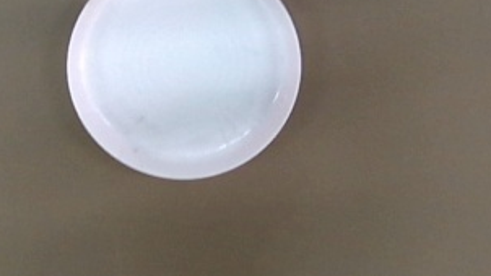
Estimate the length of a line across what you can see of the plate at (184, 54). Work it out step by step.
Actual span ≈ 18.6 cm
Edge pixels: (67, 66), (301, 66)
Span in the image = 301 - 67 = 234 px
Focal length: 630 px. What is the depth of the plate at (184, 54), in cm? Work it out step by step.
Distance from the camera = focal length × actual span / span in the image = 630 × 18.6 / 234 = 50.1 cm
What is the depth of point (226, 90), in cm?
52.6
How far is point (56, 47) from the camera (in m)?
0.506
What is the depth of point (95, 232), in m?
0.551
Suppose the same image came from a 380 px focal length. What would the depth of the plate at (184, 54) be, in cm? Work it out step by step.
Distance from the camera = focal length × actual span / span in the image = 380 × 18.6 / 234 = 30.2 cm
